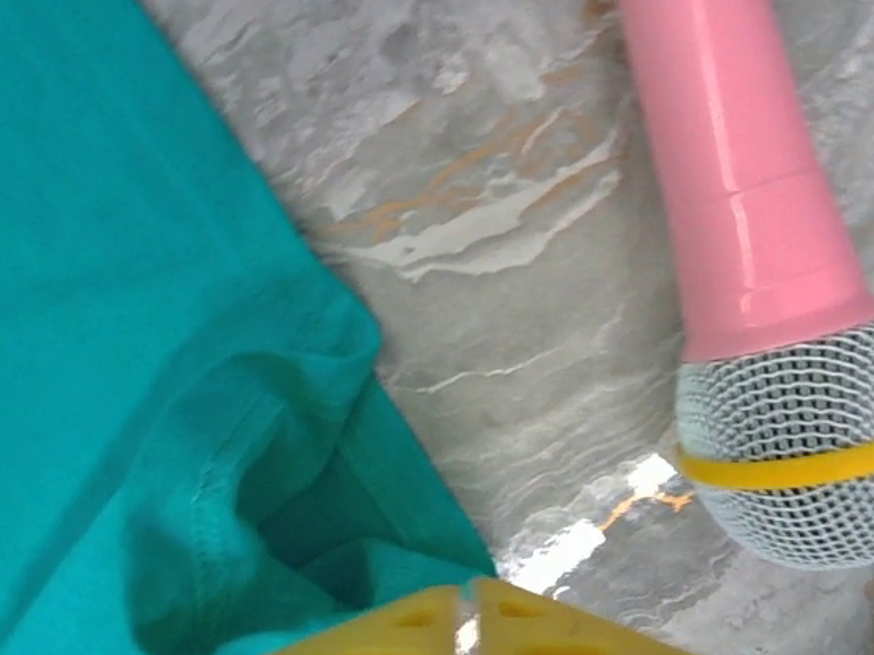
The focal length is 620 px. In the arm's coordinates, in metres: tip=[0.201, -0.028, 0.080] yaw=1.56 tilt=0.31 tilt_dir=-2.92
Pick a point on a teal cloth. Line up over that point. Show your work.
Teal cloth: pixel (194, 482)
Spot straight below the gripper: (485, 478)
Gap right in the image: about -0.075 m
Gap up in the image: about 0.002 m
Image right, in the arm's axes = (cos(yaw), sin(yaw)) = (cos(1.56), sin(1.56)) = (0.011, 1.000)
Image up, in the arm's axes = (-sin(yaw), cos(yaw)) = (-1.000, 0.011)
Move = gap right * image right + gap up * image up = -0.075 * (0.011, 1.000) + 0.002 * (-1.000, 0.011) = (-0.003, -0.075) m
Goal = tip + move = (0.201, -0.028) + (-0.003, -0.075) = (0.198, -0.103) m
Length of the move = sqrt((-0.003)^2 + (-0.075)^2) = 0.075 m
Lined up already (within 0.02 m)? 0.075 >= 0.02, so no
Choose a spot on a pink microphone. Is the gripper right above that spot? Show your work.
Pink microphone: pixel (814, 414)
Spot straight below the gripper: (485, 478)
Gap right in the image: about 0.060 m
Gap up in the image: about 0.026 m
Image right, in the arm's axes = (cos(yaw), sin(yaw)) = (cos(1.56), sin(1.56)) = (0.011, 1.000)
Image up, in the arm's axes = (-sin(yaw), cos(yaw)) = (-1.000, 0.011)
Move = gap right * image right + gap up * image up = 0.060 * (0.011, 1.000) + 0.026 * (-1.000, 0.011) = (-0.025, 0.060) m
Goal = tip + move = (0.201, -0.028) + (-0.025, 0.060) = (0.176, 0.032) m
Length of the move = sqrt((-0.025)^2 + 0.060^2) = 0.065 m
Lined up (within 0.02 m)? 0.065 >= 0.02, so no
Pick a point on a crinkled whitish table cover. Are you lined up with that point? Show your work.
Crinkled whitish table cover: pixel (450, 145)
Spot straight below the gripper: (485, 478)
Gap right in the image: about -0.007 m
Gap up in the image: about 0.083 m
Image right, in the arm's axes = (cos(yaw), sin(yaw)) = (cos(1.56), sin(1.56)) = (0.011, 1.000)
Image up, in the arm's axes = (-sin(yaw), cos(yaw)) = (-1.000, 0.011)
Move = gap right * image right + gap up * image up = -0.007 * (0.011, 1.000) + 0.083 * (-1.000, 0.011) = (-0.083, -0.006) m
Goal = tip + move = (0.201, -0.028) + (-0.083, -0.006) = (0.118, -0.034) m
Length of the move = sqrt((-0.083)^2 + (-0.006)^2) = 0.083 m
Lined up (within 0.02 m)? 0.083 >= 0.02, so no
